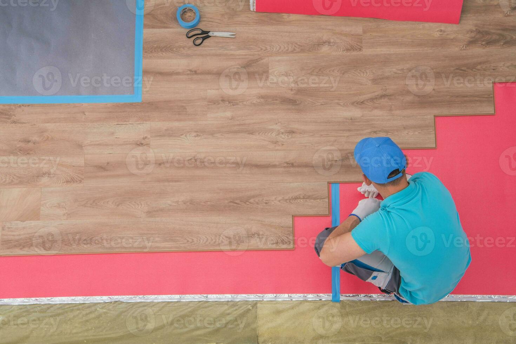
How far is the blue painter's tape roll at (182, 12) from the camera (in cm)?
204.5
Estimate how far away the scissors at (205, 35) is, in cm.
205.7
